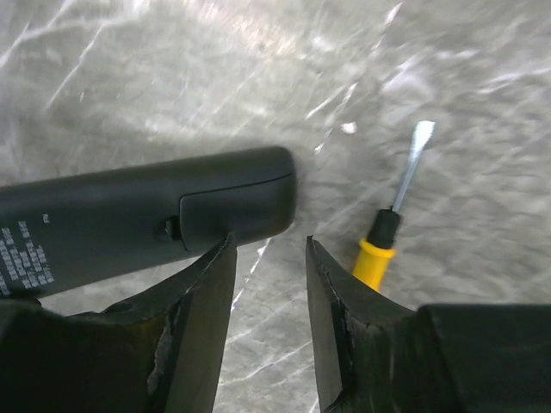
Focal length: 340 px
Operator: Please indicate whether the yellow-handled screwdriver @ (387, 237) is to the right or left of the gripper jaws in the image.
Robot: right
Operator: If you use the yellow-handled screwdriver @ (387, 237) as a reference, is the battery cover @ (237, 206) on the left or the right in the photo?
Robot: left
